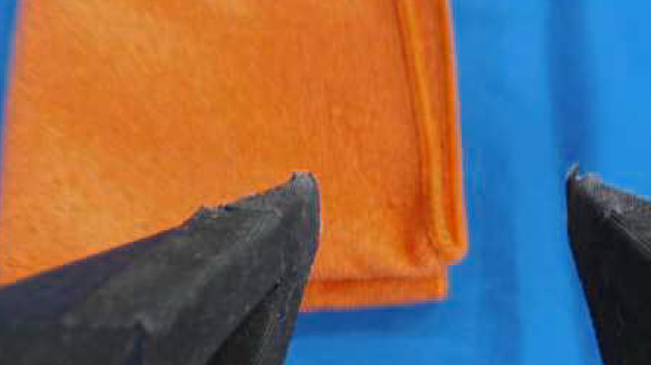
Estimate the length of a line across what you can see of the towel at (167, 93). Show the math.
Actual size ≈ 14.6 cm
Edge pixels: (7, 93), (456, 95)
Size in pixels = √((456 − 7)² + (95 − 93)²) = 449 px
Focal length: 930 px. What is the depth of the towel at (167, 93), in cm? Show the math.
Distance = focal length × actual size ÷ size in pixels = 930 × 14.6 ÷ 449 = 30.2 cm
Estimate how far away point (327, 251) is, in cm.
28.8
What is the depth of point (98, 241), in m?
0.284
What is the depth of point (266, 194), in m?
0.148
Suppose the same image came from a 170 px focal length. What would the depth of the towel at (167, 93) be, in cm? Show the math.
Distance = focal length × actual size ÷ size in pixels = 170 × 14.6 ÷ 449 = 5.5 cm
